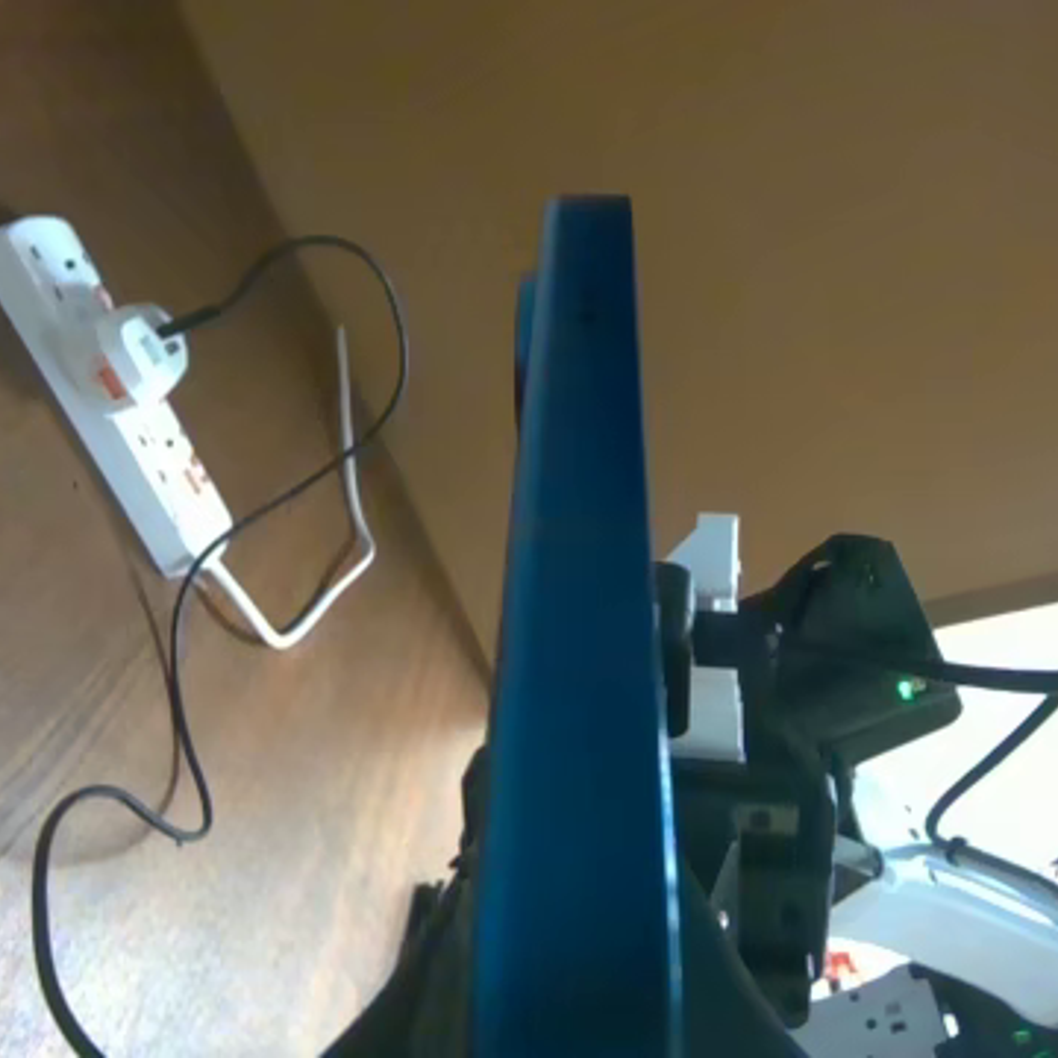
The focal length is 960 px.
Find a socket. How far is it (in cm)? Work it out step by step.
Pixel: (77, 333)
Endpoints: (29, 218), (216, 534)
Apparent span = sqrt((216 - 29)**2 + (534 - 218)**2) = 367 px
Physical span ~ 19.5 cm
Depth = focal length * physical span / apparent span = 960 * 19.5 / 367 = 51.0 cm
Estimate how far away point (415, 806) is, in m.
0.789
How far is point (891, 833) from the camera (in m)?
0.389
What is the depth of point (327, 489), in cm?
79.7
